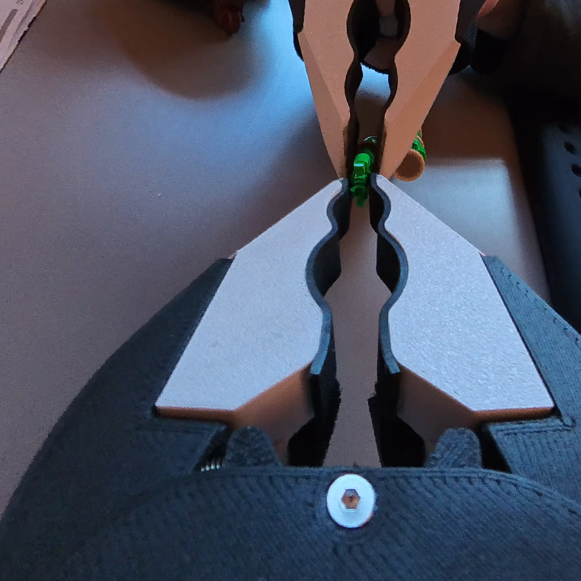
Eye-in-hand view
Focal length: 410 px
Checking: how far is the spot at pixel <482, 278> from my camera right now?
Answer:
8.4 cm
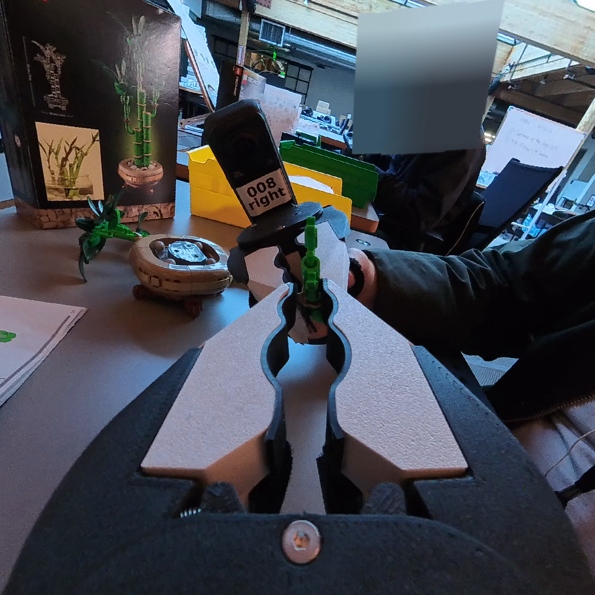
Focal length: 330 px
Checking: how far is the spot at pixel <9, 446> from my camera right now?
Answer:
19.1 cm
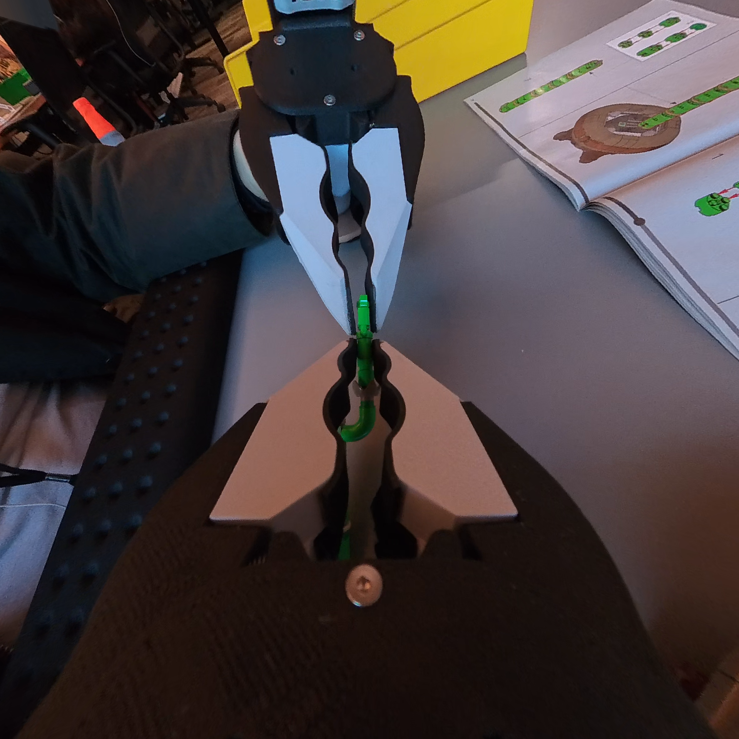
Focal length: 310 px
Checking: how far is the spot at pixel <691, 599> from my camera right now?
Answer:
11.0 cm
